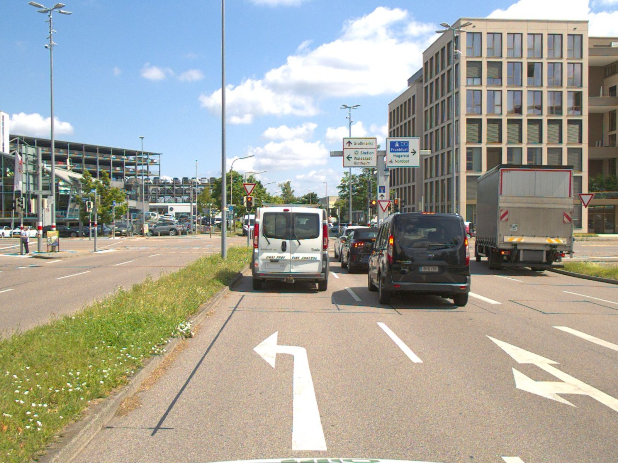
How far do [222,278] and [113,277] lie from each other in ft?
15.5

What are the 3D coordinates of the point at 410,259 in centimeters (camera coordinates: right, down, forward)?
(199, 52, 1229)

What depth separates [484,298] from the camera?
1428 centimetres

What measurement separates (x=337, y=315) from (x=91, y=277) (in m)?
10.9

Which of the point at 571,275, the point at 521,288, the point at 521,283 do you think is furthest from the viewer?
the point at 571,275

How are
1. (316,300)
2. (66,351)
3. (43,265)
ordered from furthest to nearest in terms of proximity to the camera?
(43,265) > (316,300) > (66,351)

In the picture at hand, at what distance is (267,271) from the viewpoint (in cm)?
1472

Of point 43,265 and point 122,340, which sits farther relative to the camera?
point 43,265

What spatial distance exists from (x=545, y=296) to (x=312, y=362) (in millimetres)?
9234

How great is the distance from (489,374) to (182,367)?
3.35 meters

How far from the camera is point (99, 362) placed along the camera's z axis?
19.2ft

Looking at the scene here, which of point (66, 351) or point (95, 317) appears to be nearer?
point (66, 351)

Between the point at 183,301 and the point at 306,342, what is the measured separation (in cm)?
334

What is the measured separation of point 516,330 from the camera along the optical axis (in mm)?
9792

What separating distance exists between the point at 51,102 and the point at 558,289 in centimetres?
3185

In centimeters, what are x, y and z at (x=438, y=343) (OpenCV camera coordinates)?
(177, 146, 859)

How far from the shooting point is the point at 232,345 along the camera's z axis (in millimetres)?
7994

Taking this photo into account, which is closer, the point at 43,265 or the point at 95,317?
the point at 95,317

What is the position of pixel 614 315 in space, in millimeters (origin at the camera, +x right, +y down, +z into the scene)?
(5716, 1493, 11803)

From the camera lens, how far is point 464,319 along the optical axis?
10909mm

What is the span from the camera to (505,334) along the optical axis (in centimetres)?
936

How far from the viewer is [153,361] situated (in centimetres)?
653

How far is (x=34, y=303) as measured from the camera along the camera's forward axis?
12.5 meters
